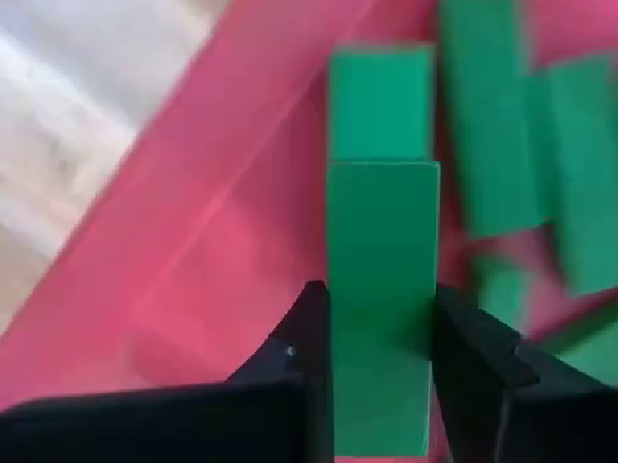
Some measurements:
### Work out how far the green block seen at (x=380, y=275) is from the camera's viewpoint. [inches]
3.7 inches

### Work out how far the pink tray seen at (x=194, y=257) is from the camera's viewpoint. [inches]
6.4 inches

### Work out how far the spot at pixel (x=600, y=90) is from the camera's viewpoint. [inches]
4.8 inches

